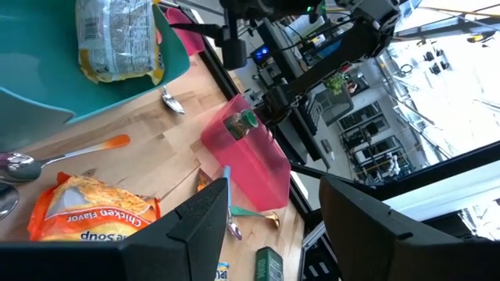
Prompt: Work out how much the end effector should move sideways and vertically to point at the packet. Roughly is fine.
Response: Depth aside, aligning with the packet needs a move of 192 millimeters left and 71 millimeters up.

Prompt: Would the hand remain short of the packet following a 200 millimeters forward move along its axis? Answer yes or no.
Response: Yes

